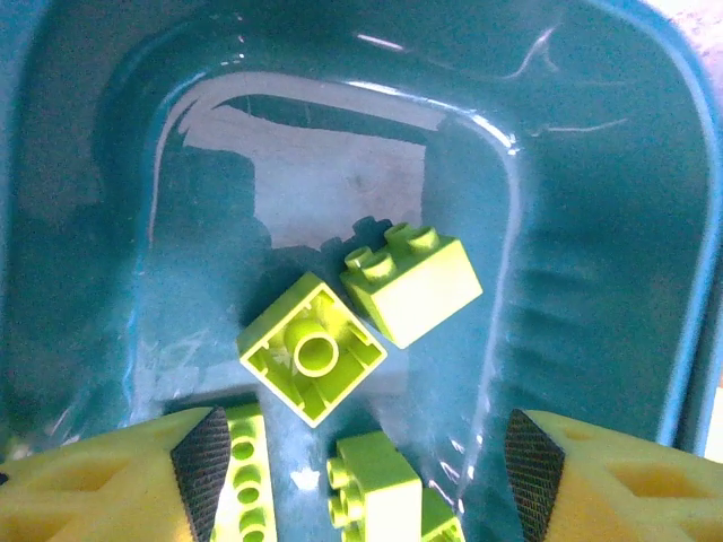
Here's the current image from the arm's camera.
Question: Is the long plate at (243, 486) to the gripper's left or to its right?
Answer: Left

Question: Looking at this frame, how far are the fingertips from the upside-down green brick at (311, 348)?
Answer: Roughly 2 in

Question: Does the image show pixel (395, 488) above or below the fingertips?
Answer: Below

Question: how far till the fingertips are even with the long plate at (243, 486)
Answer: Roughly 1 in

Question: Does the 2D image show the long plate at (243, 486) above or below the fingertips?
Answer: Below

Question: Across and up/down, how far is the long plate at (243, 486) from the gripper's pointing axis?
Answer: 2 in left, 2 in down

